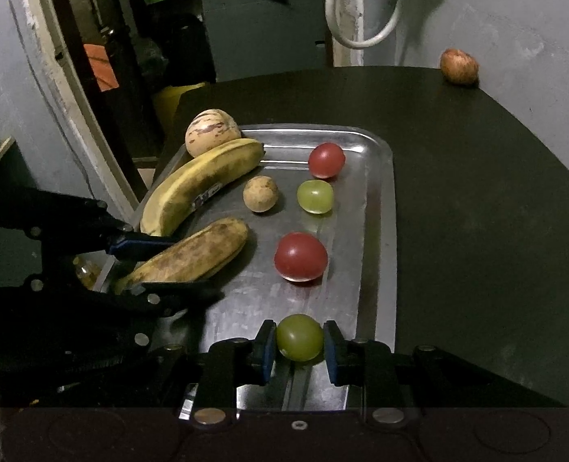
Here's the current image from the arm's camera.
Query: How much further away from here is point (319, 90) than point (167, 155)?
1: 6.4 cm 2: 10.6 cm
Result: 1: 6.4 cm
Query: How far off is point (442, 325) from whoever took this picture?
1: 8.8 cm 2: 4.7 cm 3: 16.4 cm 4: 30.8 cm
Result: 3: 16.4 cm
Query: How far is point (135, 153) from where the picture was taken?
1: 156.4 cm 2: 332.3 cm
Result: 1: 156.4 cm
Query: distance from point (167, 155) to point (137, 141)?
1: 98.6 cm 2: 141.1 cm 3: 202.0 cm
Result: 2: 141.1 cm
